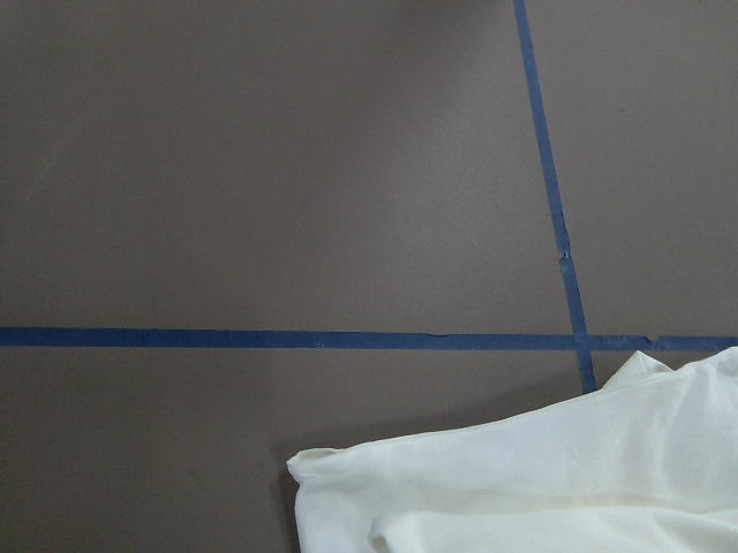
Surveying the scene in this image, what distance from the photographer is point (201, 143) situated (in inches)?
13.40

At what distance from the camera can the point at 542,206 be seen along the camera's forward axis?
1.232 ft

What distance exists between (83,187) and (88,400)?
0.125m

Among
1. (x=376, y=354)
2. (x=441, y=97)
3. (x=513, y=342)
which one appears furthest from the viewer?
(x=441, y=97)

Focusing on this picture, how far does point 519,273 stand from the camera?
1.160 ft

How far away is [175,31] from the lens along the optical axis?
36.5 cm

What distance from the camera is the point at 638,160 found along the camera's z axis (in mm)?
408

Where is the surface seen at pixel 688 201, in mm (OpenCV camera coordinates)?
(241, -59, 404)

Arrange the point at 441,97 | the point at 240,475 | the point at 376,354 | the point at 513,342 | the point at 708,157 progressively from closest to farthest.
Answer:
the point at 240,475 → the point at 376,354 → the point at 513,342 → the point at 441,97 → the point at 708,157

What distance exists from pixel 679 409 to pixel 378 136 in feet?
0.861

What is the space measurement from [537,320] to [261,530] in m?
0.205

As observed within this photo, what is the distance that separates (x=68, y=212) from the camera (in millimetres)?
308

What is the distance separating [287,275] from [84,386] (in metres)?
0.122

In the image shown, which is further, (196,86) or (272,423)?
(196,86)

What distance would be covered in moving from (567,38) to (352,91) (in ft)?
0.641

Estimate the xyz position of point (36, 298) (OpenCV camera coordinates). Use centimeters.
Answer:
(-18.0, 1.0, 28.9)

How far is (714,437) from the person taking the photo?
1.099 feet

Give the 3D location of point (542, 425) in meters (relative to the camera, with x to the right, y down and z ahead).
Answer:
(0.100, 0.085, 0.311)

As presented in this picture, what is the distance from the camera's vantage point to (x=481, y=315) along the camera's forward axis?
0.338 m

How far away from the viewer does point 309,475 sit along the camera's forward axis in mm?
275

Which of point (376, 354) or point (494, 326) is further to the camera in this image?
point (494, 326)

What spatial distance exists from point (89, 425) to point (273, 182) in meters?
0.173
